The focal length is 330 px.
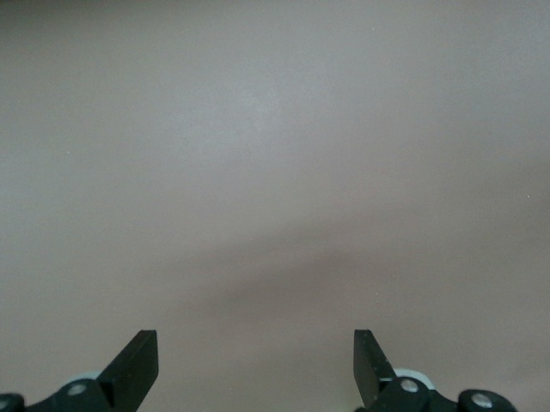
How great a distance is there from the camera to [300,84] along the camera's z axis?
0.575 m

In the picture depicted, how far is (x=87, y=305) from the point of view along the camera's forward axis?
0.619m

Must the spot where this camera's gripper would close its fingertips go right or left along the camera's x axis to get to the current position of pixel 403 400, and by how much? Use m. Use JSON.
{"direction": "right", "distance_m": 0.048}

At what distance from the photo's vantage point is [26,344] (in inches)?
24.59

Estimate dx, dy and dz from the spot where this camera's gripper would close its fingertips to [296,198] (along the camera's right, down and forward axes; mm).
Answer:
(44, -82, 441)

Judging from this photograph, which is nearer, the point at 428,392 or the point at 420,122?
the point at 428,392

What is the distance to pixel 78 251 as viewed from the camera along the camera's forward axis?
1.979ft

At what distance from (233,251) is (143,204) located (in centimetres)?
18.3

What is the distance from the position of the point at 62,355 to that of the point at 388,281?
64.1 cm

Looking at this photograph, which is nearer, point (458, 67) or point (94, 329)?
point (458, 67)

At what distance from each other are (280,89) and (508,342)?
0.667m

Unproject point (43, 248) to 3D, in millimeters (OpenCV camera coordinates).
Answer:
(-426, 70, 600)

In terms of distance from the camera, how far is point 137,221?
600 mm

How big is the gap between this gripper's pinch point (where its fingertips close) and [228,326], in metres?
0.507

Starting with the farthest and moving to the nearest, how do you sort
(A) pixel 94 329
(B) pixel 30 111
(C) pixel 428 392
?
1. (A) pixel 94 329
2. (B) pixel 30 111
3. (C) pixel 428 392

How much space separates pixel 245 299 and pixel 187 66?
43.0 centimetres

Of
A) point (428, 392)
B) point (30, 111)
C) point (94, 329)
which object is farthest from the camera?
point (94, 329)

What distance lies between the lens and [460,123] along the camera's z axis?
23.49 inches

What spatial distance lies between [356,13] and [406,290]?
51.0 centimetres

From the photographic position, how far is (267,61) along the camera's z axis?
56.7cm

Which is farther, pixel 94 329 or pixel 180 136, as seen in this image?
pixel 94 329

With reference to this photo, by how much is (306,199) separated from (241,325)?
27.2cm

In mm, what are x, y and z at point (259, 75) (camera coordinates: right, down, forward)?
(-30, -231, 570)

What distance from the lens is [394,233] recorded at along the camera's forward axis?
2.043 feet

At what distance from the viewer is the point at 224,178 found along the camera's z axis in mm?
595

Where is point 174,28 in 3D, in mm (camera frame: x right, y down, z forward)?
(-172, -304, 553)

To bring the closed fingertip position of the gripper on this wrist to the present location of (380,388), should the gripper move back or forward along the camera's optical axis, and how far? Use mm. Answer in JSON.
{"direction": "back", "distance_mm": 50}
